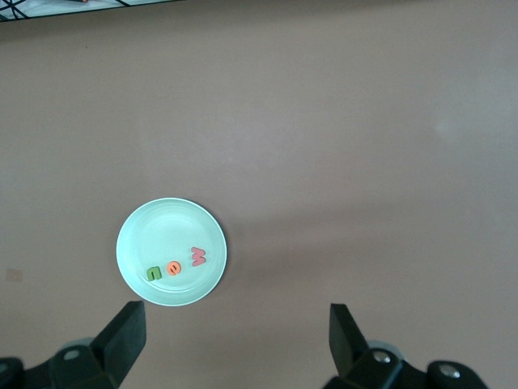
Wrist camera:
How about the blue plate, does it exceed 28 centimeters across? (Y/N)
N
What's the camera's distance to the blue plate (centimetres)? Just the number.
58.4
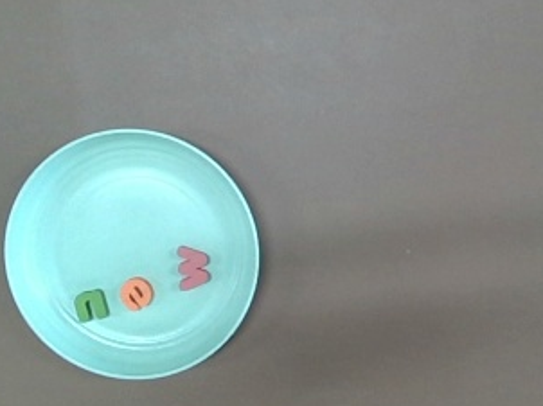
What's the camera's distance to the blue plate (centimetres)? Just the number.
56.2
